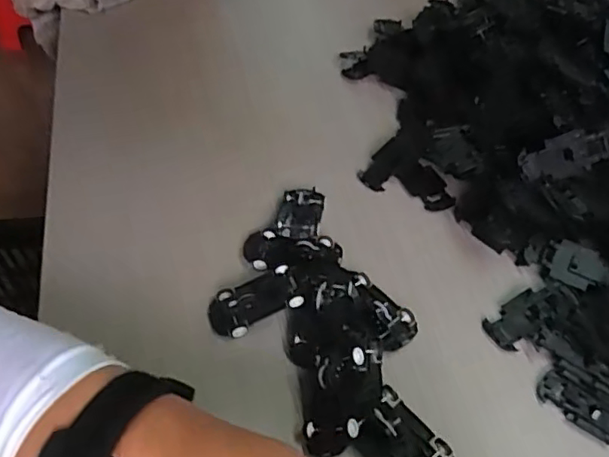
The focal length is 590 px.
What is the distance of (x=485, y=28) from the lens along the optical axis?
0.480 meters

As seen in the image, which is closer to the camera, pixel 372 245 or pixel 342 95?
pixel 372 245

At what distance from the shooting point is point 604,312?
13.82 inches

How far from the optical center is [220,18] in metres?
0.636

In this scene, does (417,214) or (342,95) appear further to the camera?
(342,95)

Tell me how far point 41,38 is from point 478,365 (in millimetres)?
580

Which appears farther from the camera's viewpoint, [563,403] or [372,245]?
[372,245]

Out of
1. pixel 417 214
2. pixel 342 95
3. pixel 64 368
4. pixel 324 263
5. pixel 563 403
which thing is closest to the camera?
pixel 64 368

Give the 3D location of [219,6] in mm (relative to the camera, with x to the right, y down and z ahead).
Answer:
(-90, -236, 646)

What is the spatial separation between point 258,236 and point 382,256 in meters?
0.085

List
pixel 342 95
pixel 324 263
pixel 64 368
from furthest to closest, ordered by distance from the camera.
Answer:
pixel 342 95
pixel 324 263
pixel 64 368

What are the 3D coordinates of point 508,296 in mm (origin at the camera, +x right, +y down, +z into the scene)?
(133, 44, 376)

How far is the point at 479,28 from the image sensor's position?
483 millimetres

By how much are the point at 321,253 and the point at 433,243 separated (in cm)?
8.2

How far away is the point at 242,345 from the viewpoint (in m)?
0.351

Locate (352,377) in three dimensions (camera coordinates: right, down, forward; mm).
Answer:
(26, 81, 315)

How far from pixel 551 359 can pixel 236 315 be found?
0.624 feet

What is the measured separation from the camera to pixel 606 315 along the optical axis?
13.76 inches

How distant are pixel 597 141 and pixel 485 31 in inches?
5.88

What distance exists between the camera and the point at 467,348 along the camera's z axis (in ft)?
1.153

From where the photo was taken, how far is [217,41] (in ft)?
2.029

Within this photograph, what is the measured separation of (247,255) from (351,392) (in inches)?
5.10

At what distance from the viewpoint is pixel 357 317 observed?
351 mm
